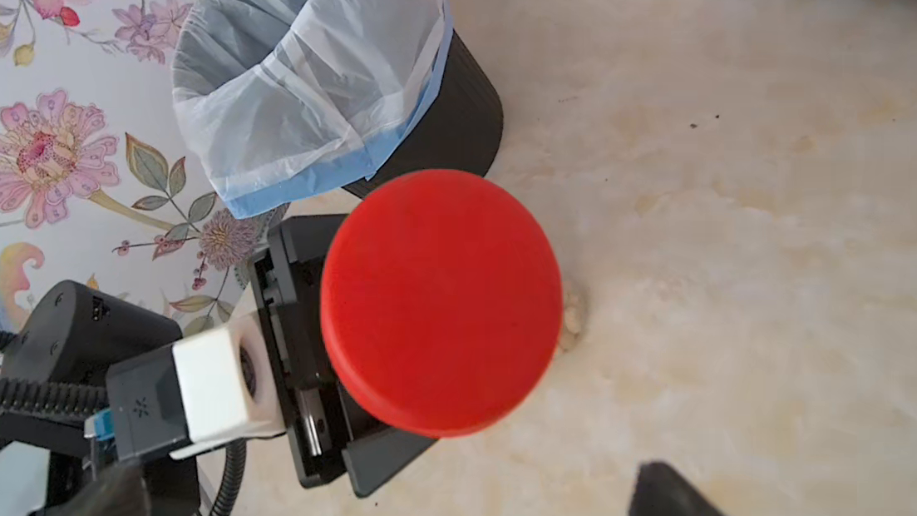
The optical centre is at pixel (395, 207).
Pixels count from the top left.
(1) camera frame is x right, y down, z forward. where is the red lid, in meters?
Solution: 0.015, 0.022, 0.151
